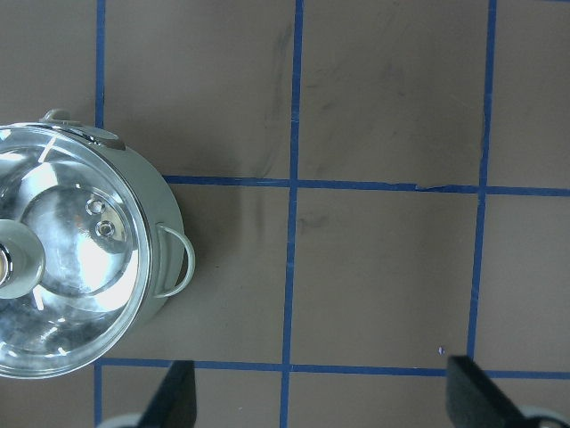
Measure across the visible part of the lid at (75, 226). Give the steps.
Physical span ≈ 22.0 cm
Endpoints: (75, 136), (75, 368)
Span in pixels = 368 − 136 = 232 px
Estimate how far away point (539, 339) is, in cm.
53.1
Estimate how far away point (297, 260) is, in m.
0.524
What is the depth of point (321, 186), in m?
0.517
